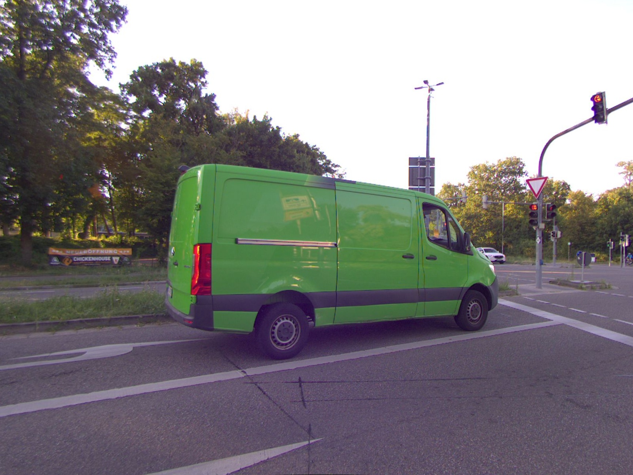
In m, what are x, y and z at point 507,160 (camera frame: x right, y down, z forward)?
(38.43, -14.84, 77.40)

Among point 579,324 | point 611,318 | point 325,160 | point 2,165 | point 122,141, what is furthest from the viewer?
point 325,160

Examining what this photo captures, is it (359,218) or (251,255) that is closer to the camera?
(251,255)

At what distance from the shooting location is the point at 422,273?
6.12m

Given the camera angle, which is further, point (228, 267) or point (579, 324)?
point (579, 324)

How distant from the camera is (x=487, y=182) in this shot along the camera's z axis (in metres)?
74.8

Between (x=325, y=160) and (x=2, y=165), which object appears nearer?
(x=2, y=165)

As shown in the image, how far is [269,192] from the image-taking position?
16.2 feet

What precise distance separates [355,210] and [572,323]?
4.86 meters

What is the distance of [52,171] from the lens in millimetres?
21560

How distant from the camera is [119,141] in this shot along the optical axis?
1668 inches

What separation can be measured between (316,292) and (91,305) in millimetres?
4563

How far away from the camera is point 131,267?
21126 millimetres

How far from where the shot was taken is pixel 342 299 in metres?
5.29

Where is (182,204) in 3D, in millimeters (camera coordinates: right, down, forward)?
(-1627, -387, 4777)

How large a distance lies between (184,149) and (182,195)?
2770 centimetres

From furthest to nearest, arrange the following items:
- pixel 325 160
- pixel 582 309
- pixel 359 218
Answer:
pixel 325 160 → pixel 582 309 → pixel 359 218

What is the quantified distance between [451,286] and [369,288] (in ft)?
5.73

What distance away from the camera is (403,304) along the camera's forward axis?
19.5ft

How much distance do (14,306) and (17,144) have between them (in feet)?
46.7

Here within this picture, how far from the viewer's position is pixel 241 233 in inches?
185

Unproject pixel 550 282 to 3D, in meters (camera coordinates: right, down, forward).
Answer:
(9.46, 1.72, 15.53)

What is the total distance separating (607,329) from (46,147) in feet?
75.3
